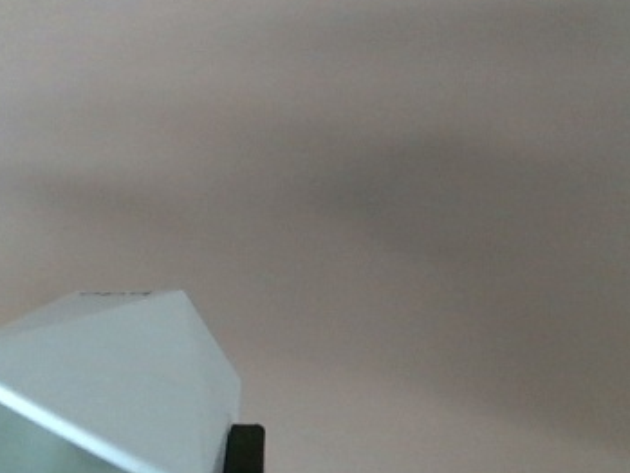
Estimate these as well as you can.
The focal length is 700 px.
> Which is the far one, the point at x=237, y=316 or the point at x=457, y=20?
a. the point at x=237, y=316 b. the point at x=457, y=20
a
> I'd like the distance from the camera to the point at x=129, y=452.
a. 28.3 cm b. 3.0 cm c. 6.3 cm d. 13.3 cm
d
> Let me know whether the point at x=148, y=31 is farther from the camera than 20 cm.
a. Yes b. No
a
